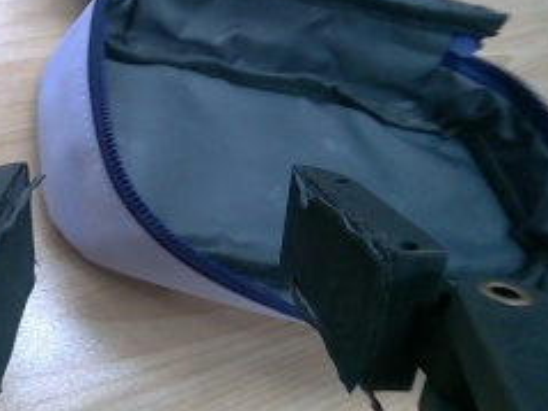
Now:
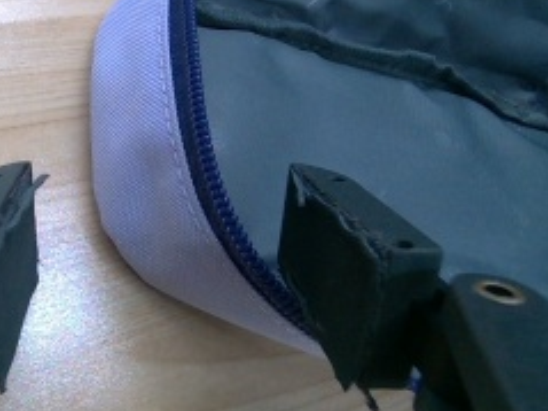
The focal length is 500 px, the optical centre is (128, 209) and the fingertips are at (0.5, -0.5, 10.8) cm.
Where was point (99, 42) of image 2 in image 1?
[44, 78]
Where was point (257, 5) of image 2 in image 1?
[174, 44]
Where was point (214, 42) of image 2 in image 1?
[138, 75]
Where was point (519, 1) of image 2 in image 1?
[385, 31]
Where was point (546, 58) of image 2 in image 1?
[415, 74]
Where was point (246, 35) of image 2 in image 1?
[165, 68]
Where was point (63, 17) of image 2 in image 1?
[16, 60]
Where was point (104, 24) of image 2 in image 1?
[48, 64]
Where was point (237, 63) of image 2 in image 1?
[158, 90]
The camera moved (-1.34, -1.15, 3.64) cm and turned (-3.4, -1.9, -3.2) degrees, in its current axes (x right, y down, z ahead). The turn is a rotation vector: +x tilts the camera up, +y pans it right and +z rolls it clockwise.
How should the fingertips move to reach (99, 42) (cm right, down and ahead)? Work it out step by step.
In image 1: (44, 78)
Lens distortion: small
Corrected for the turn = (44, 78) rotated by (3.4, 1.9, 3.2) degrees = (68, 42)
Parallax in x = 68 - 99 = -31 px
Pixels from centre = 68 - 128 = -60 px
Depth = (focal length * move right - pixels from centre * move ahead) / parallax = (500 * (-1.34) - (-60) * 3.64) / (-31) = (-670 - (-218.4)) / (-31) = -451.6 / (-31) = 14.6 cm
Right of the camera = (x - centre x) * depth / focal length = (99 - 128) * 14.6 / 500 = -0.8 cm
Down from the camera = (y - centre y) * depth / focal length = (42 - 209) * 14.6 / 500 = -4.9 cm
Offset = (right, down, depth) - fingertips = (-0.8, -4.9, 14.6) - (0.5, -0.5, 10.8) = (-1.3, -4.4, 3.8) cm
Between the fingers? no
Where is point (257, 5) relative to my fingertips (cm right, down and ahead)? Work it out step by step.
In image 1: (174, 44)
Lens distortion: small
Corrected for the turn = (174, 44) rotated by (3.4, 1.9, 3.2) degrees = (202, 13)
Parallax in x = 202 - 257 = -55 px
Pixels from centre = 202 - 128 = 74 px
Depth = (focal length * move right - pixels from centre * move ahead) / parallax = (500 * (-1.34) - 74 * 3.64) / (-55) = (-670 - 269.36) / (-55) = -939.36 / (-55) = 17.1 cm
Right of the camera = (x - centre x) * depth / focal length = (257 - 128) * 17.1 / 500 = 4.4 cm
Down from the camera = (y - centre y) * depth / focal length = (5 - 209) * 17.1 / 500 = -7.0 cm
Offset = (right, down, depth) - fingertips = (4.4, -7.0, 17.1) - (0.5, -0.5, 10.8) = (3.9, -6.5, 6.3) cm
Between the fingers? no
